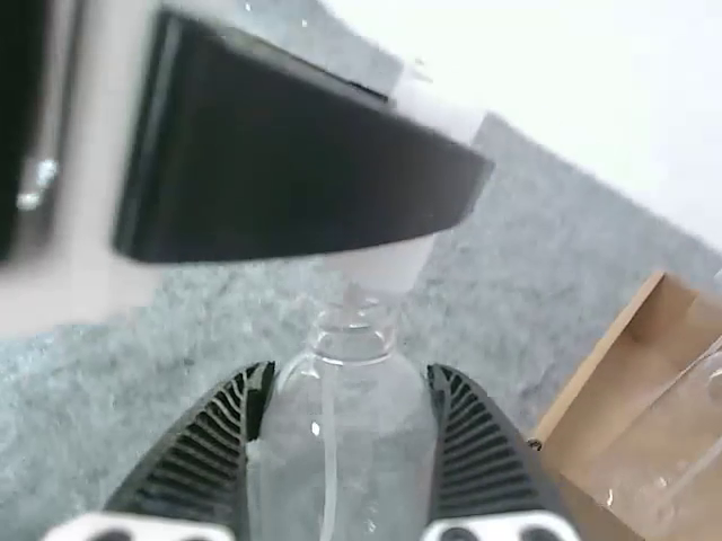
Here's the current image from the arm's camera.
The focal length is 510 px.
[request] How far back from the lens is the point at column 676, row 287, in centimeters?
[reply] 27.5 cm
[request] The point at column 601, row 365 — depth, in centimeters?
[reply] 28.7 cm
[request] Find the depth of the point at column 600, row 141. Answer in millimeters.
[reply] 428 mm
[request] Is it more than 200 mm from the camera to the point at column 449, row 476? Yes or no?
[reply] No
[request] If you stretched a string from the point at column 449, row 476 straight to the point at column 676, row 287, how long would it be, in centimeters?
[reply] 24.3 cm
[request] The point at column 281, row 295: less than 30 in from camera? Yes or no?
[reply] Yes
